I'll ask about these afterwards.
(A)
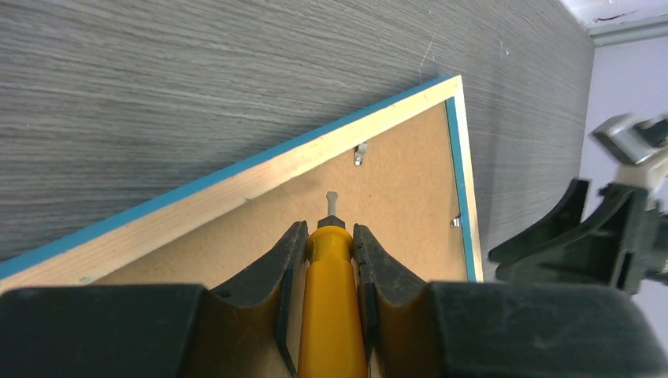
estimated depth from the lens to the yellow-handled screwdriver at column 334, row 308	9.2 cm.
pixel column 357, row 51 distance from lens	22.4 cm.
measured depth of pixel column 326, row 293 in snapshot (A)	9.8 cm.
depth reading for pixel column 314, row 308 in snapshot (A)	9.3 cm.
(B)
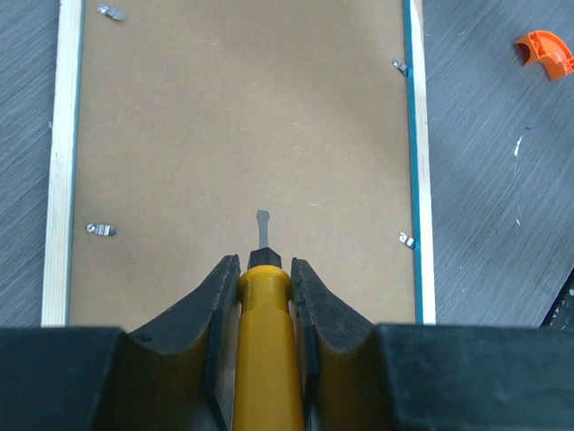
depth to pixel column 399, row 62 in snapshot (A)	25.4 cm.
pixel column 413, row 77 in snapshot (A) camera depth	26.8 cm.
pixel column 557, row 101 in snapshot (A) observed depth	51.6 cm.
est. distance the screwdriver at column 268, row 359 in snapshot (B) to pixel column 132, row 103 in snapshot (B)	27.8 cm.
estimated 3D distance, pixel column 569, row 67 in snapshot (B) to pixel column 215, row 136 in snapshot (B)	44.6 cm.
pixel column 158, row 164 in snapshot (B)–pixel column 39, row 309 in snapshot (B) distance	14.1 cm.
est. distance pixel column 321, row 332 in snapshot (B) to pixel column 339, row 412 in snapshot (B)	2.0 cm.
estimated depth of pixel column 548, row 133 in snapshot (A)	50.2 cm.
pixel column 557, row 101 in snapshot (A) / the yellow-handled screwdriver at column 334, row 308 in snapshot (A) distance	57.1 cm.
